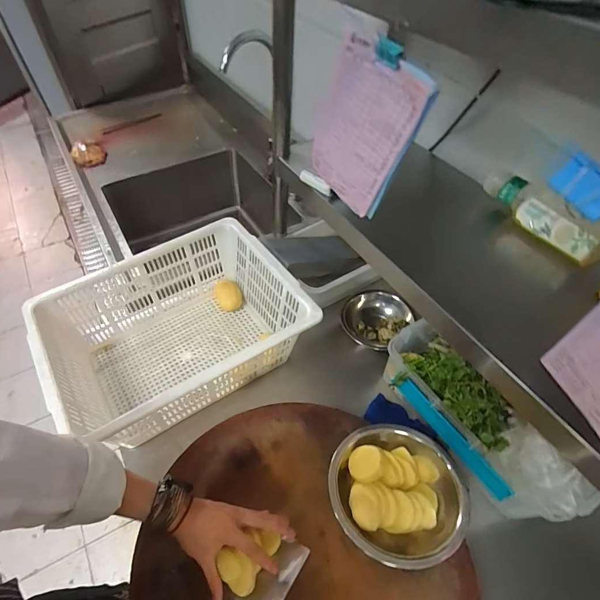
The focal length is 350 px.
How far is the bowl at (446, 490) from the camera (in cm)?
52.3
